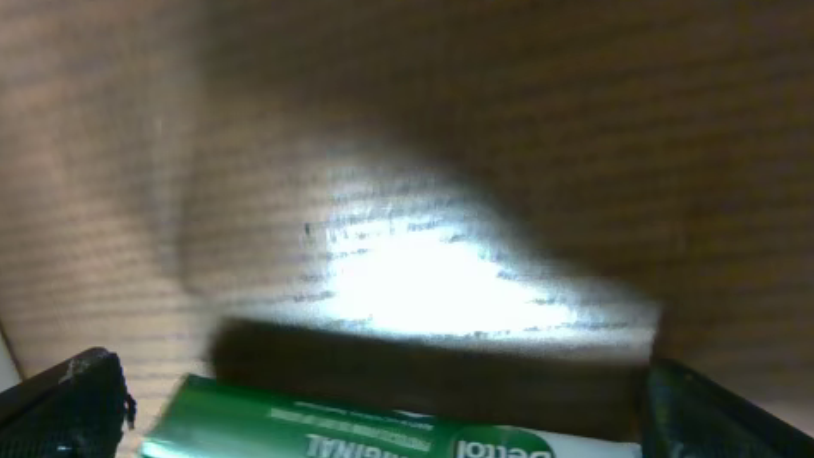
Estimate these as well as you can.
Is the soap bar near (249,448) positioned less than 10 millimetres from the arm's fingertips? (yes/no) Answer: No
